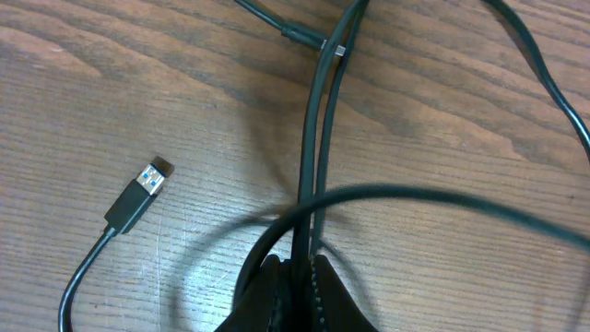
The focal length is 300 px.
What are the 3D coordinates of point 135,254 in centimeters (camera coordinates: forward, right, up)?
(17.0, -9.2, -5.0)

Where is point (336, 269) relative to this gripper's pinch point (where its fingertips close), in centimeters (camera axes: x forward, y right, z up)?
(8.5, 2.4, -2.9)

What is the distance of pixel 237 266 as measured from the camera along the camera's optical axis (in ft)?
0.57

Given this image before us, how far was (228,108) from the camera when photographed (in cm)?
16.7

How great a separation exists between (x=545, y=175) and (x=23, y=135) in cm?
30.5

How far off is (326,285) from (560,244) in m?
0.20

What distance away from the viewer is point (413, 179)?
0.18 m

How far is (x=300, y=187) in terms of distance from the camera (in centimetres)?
17.1

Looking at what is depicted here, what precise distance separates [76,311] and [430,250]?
0.21 metres

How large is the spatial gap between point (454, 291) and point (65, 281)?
0.761 feet

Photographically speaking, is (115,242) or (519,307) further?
(519,307)

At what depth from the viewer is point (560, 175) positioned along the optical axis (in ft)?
0.61

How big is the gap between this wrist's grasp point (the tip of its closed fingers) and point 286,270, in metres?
0.007

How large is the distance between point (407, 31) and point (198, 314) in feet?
0.67

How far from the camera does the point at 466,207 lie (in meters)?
0.18

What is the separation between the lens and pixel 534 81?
180mm

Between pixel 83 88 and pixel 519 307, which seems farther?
pixel 519 307

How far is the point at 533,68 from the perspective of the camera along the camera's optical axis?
0.588 feet

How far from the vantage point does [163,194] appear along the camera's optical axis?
16.8 centimetres

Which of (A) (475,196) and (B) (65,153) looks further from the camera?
(A) (475,196)

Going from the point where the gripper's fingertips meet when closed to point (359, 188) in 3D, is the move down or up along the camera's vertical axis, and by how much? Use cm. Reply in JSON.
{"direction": "up", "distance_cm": 2.1}

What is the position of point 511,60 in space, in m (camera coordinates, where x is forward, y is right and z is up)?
(0.177, 0.128, 0.064)

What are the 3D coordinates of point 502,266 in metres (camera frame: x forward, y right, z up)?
(0.189, 0.131, -0.064)

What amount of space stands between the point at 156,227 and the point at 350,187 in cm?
11.4

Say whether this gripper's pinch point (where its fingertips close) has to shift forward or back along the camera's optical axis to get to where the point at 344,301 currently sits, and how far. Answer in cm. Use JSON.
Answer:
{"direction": "back", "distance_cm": 3.0}
